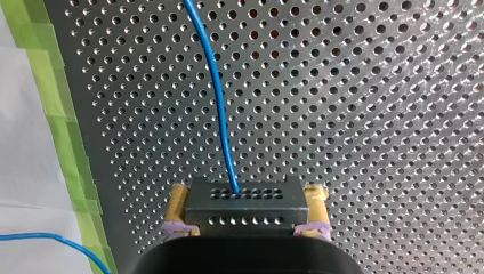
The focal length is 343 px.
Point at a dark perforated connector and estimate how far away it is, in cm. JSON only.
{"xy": [246, 209], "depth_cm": 11.3}
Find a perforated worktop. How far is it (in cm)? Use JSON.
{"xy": [370, 114], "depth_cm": 36.9}
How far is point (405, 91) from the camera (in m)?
0.353
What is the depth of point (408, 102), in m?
0.357
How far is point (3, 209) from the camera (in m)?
0.528
